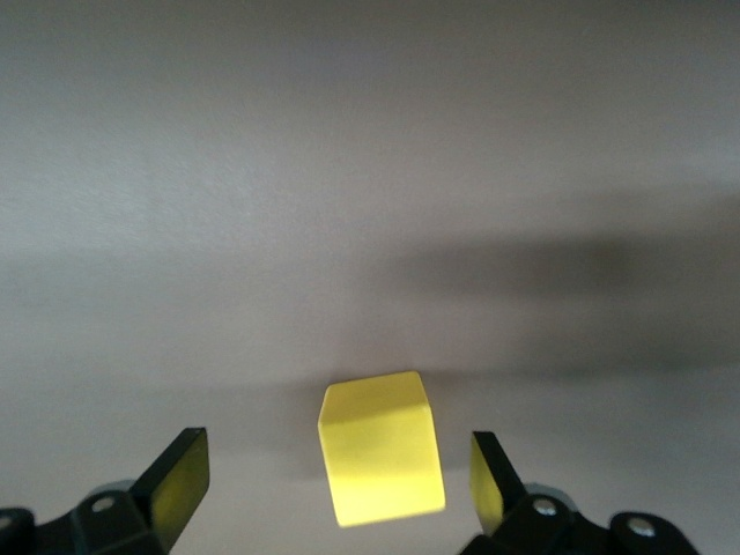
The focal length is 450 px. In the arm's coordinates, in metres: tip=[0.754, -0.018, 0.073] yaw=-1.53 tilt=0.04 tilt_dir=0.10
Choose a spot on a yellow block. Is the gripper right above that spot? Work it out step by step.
Yellow block: at (382, 463)
Spot straight below the gripper: (348, 407)
Error right in the image ≈ 0.014 m
Error up in the image ≈ -0.022 m
Image right, in the arm's axes = (cos(yaw), sin(yaw)) = (cos(-1.53), sin(-1.53)) = (0.041, -0.999)
Image up, in the arm's axes = (-sin(yaw), cos(yaw)) = (0.999, 0.041)
Move = error right · image right + error up · image up = 0.014 · (0.041, -0.999) + (-0.022) · (0.999, 0.041) = (-0.021, -0.015) m
Goal = tip + move = (0.754, -0.018) + (-0.021, -0.015) = (0.733, -0.033) m
Length of the move = √((-0.021)² + (-0.015)²) = 0.026 m
Lined up (within 0.02 m)? 0.026 ≥ 0.02, so no
